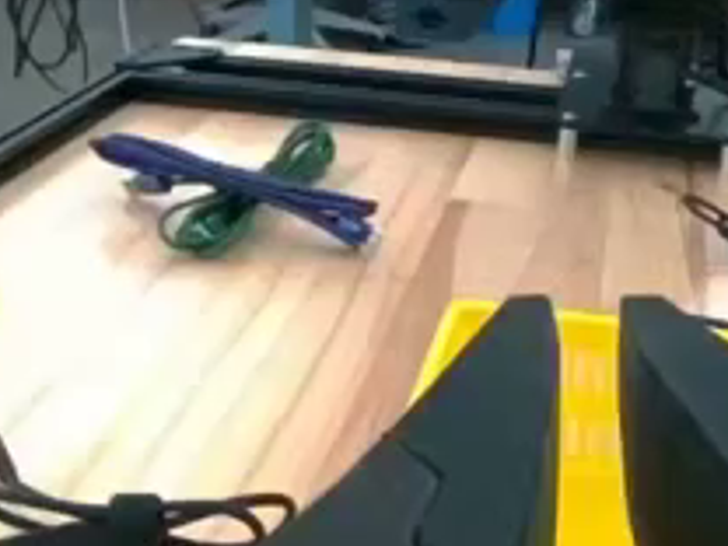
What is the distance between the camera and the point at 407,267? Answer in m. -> 0.576 metres from the camera.
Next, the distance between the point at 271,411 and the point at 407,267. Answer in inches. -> Estimated: 5.7 inches.
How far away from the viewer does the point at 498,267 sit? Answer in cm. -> 57.7 centimetres or so.
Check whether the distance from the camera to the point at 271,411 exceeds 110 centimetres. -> no
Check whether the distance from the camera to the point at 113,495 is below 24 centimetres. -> no
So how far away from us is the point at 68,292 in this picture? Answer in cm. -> Estimated at 54.3 centimetres.
